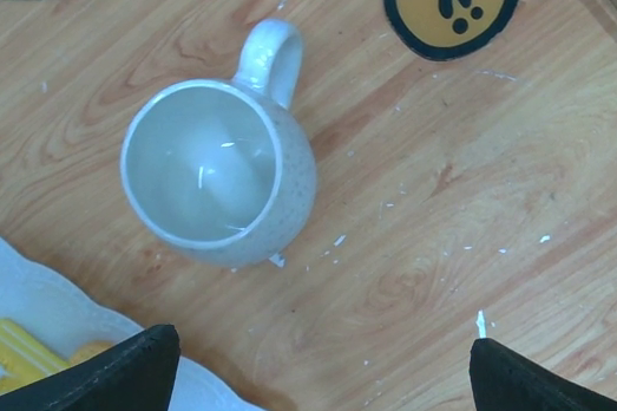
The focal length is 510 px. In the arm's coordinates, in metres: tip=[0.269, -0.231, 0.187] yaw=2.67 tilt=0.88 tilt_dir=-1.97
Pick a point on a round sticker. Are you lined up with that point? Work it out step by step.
Round sticker: at (446, 23)
Where the gripper would land if it went straight down: (351, 311)
Offset right in the picture ≈ 0.055 m
Offset up in the picture ≈ 0.178 m
Picture right, in the arm's axes = (cos(yaw), sin(yaw)) = (cos(2.67), sin(2.67)) = (-0.891, 0.454)
Picture up, in the arm's axes = (-sin(yaw), cos(yaw)) = (-0.454, -0.891)
Move = offset right × picture right + offset up × picture up = 0.055 × (-0.891, 0.454) + 0.178 × (-0.454, -0.891) = (-0.130, -0.134) m
Goal = tip + move = (0.269, -0.231) + (-0.130, -0.134) = (0.139, -0.365) m
Distance to move = √((-0.130)² + (-0.134)²) = 0.187 m
Lined up (within 0.02 m)? 0.187 ≥ 0.02, so no
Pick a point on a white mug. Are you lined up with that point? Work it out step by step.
White mug: at (217, 152)
Where the gripper would land if it went straight down: (351, 311)
Offset right in the picture ≈ -0.083 m
Offset up in the picture ≈ 0.097 m
Picture right, in the arm's axes = (cos(yaw), sin(yaw)) = (cos(2.67), sin(2.67)) = (-0.891, 0.454)
Picture up, in the arm's axes = (-sin(yaw), cos(yaw)) = (-0.454, -0.891)
Move = offset right × picture right + offset up × picture up = -0.083 × (-0.891, 0.454) + 0.097 × (-0.454, -0.891) = (0.030, -0.124) m
Goal = tip + move = (0.269, -0.231) + (0.030, -0.124) = (0.299, -0.355) m
Distance to move = √(0.030² + (-0.124)²) = 0.128 m
Lined up (within 0.02 m)? 0.128 ≥ 0.02, so no
